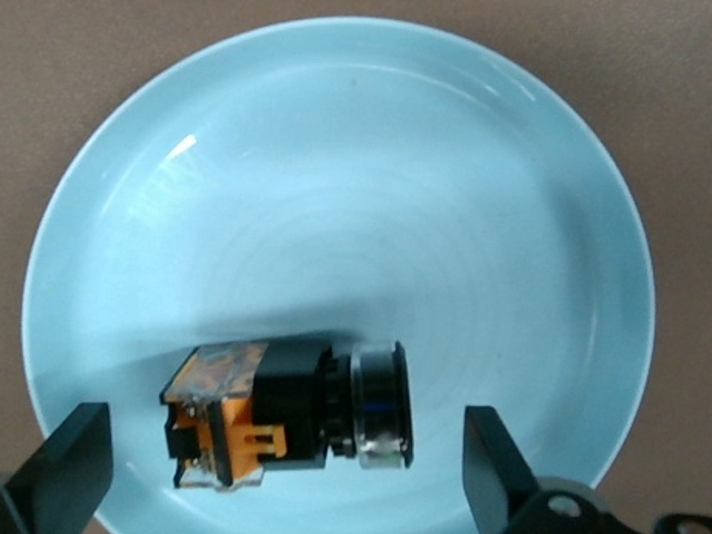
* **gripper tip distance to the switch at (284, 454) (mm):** 7
